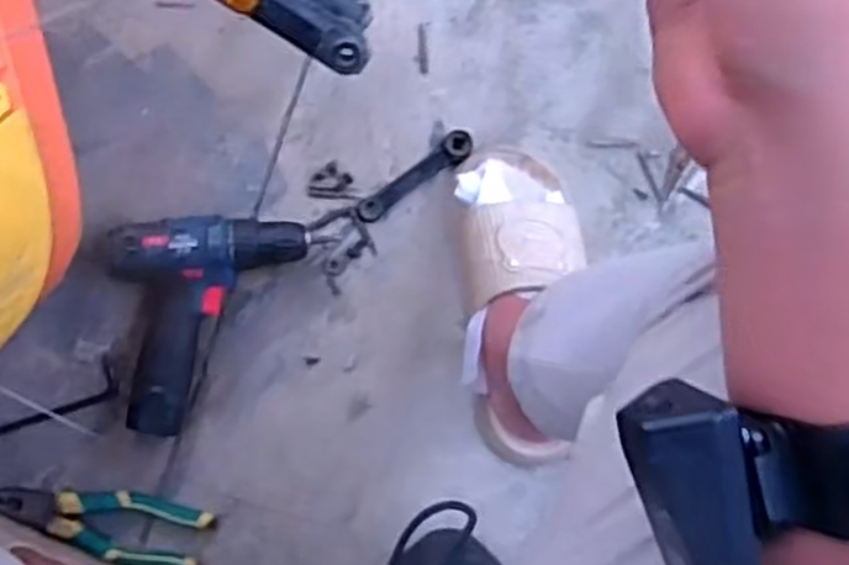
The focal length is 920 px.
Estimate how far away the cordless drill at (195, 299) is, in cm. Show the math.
Edge pixels: (170, 218), (170, 437)
Real size ≈ 20.2 cm
Apparent size = 437 − 218 = 219 px
Depth = focal length × real size ÷ apparent size = 920 × 20.2 ÷ 219 = 84.9 cm
